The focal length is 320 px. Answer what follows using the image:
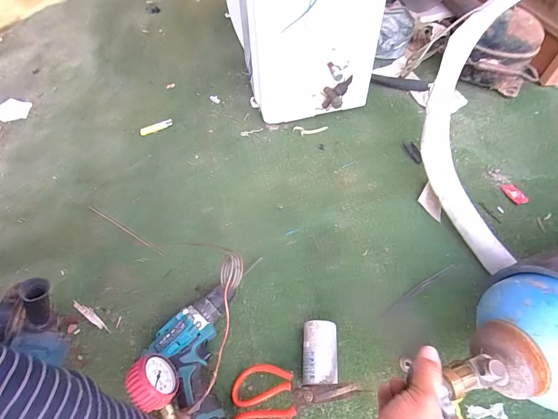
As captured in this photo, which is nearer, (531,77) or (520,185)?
(520,185)

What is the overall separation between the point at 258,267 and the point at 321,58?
1.522 feet

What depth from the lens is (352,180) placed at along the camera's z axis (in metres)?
0.716

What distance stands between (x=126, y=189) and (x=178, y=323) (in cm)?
35.6

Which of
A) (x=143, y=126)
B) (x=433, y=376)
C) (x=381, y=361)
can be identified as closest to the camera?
(x=433, y=376)

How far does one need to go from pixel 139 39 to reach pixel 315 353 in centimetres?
125.7

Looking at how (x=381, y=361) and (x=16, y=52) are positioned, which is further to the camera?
(x=16, y=52)

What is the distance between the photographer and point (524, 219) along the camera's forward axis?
0.663 meters

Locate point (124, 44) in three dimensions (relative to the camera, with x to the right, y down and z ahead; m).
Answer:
(-0.571, -0.611, 1.203)

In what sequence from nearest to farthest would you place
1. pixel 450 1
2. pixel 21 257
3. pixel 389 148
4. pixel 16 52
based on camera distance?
pixel 21 257
pixel 389 148
pixel 450 1
pixel 16 52

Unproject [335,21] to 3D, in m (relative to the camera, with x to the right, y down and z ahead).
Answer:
(0.113, -0.377, 0.651)

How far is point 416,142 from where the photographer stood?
2.533 ft

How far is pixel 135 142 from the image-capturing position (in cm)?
82.9

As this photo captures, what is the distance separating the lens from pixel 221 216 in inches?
26.02

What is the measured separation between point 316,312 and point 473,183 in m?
0.469

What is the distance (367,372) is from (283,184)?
38.9 centimetres

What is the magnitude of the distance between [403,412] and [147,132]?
31.79 inches

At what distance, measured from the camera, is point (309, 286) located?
563 mm

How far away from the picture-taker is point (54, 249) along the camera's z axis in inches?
26.03

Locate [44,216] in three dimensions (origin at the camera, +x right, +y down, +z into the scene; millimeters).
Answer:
(-510, 15, 706)

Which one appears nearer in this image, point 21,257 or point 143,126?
point 21,257

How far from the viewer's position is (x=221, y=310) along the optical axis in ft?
1.745

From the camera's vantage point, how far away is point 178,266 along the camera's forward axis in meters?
0.610
